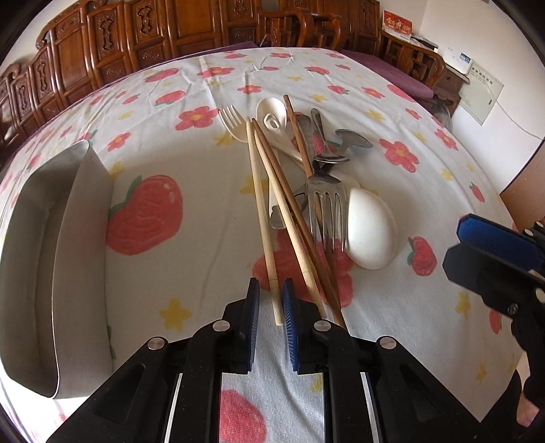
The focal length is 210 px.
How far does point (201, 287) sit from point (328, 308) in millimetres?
80

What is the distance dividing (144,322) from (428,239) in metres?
0.231

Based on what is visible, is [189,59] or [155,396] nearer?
[155,396]

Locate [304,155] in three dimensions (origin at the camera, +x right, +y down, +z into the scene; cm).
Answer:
(2.5, -5.3, 16.5)

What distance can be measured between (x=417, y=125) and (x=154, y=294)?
0.400 meters

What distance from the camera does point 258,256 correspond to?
0.139 m

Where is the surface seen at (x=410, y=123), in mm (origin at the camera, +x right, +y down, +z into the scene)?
(215, -157, 259)

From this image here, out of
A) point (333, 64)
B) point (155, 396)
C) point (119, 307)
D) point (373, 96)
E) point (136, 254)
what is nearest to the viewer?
point (155, 396)

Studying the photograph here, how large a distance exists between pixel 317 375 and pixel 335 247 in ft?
0.280

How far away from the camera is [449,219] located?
0.545 ft

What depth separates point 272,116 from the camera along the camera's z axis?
0.653 feet

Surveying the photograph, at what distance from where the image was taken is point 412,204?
6.73 inches

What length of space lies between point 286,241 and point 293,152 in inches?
3.29

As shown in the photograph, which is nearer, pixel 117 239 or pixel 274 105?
pixel 117 239

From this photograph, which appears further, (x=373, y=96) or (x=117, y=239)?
(x=373, y=96)

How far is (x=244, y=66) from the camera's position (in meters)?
0.334

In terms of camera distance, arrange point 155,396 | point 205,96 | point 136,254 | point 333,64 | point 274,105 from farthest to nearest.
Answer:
point 333,64, point 205,96, point 274,105, point 136,254, point 155,396

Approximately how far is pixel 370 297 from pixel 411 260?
0.168 ft

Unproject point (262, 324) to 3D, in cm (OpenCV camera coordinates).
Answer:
(-0.6, 6.1, 11.6)

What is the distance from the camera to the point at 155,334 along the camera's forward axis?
107mm

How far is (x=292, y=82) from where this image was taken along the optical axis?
290 mm

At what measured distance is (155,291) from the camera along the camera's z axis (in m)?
0.122

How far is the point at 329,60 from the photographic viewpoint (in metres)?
0.396
